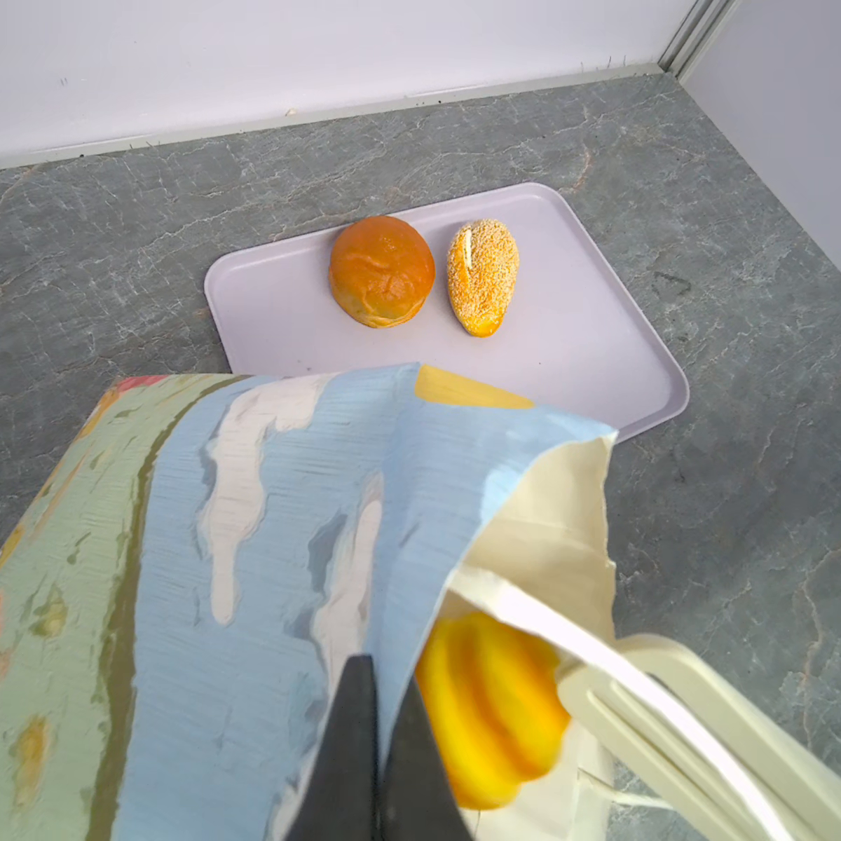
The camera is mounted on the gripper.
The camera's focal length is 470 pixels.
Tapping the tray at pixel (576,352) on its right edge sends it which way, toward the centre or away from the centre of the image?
toward the centre
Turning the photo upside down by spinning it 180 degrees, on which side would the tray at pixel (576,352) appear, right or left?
left
